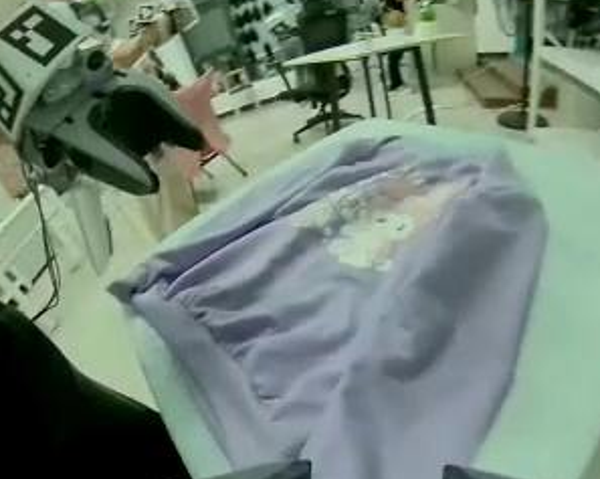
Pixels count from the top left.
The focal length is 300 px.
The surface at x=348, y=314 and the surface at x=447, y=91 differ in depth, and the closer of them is the surface at x=348, y=314.
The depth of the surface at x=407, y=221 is thirty-four centimetres.
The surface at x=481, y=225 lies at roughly twenty-six centimetres from the camera.
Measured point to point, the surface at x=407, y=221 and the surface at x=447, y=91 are three hundred forty-six centimetres apart.
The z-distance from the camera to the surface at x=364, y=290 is twenty-seven centimetres.
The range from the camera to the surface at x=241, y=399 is twenty-three centimetres.
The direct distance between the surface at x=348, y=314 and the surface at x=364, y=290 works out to three centimetres.
